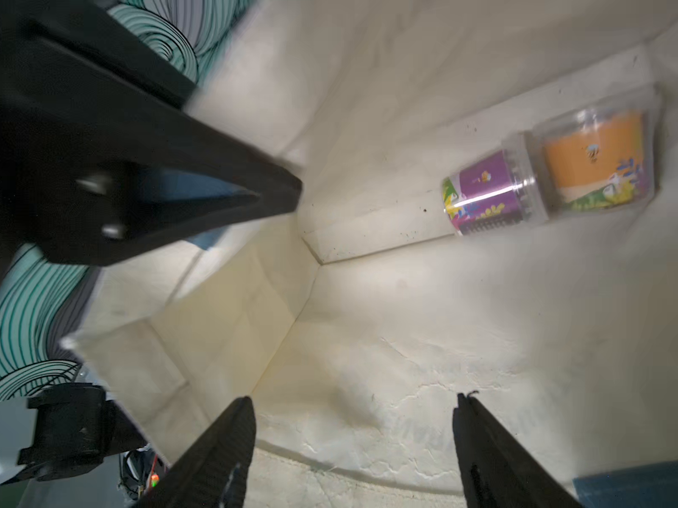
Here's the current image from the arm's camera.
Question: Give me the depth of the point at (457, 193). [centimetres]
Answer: It's 26.1 centimetres away.

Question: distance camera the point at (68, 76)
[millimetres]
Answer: Approximately 71 millimetres.

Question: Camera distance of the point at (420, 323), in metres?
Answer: I'd estimate 0.272 metres.

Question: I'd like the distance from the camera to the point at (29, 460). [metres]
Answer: Around 0.298 metres.

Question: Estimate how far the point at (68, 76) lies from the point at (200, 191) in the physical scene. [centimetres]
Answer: It comes to 4.5 centimetres.

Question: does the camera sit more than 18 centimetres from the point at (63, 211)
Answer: no

